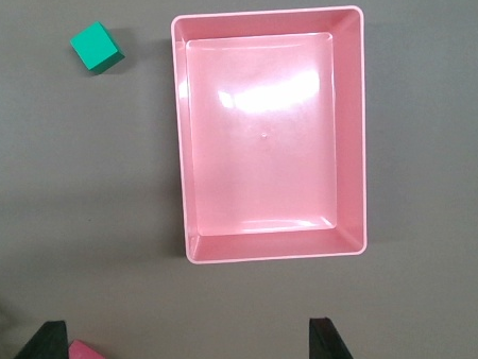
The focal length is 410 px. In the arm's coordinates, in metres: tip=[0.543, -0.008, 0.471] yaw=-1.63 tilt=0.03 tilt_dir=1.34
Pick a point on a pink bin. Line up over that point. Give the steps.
Pink bin: at (269, 248)
Spot straight below the gripper: (213, 180)
Offset right in the picture ≈ 0.079 m
Offset up in the picture ≈ -0.092 m
Picture right, in the arm's axes = (cos(yaw), sin(yaw)) = (cos(-1.63), sin(-1.63)) = (-0.059, -0.998)
Picture up, in the arm's axes = (-sin(yaw), cos(yaw)) = (0.998, -0.059)
Move = offset right × picture right + offset up × picture up = 0.079 × (-0.059, -0.998) + (-0.092) × (0.998, -0.059) = (-0.096, -0.073) m
New position = tip + move = (0.543, -0.008) + (-0.096, -0.073) = (0.447, -0.081) m
Distance to move = √((-0.096)² + (-0.073)²) = 0.121 m
Lined up already (within 0.02 m)? 0.121 ≥ 0.02, so no
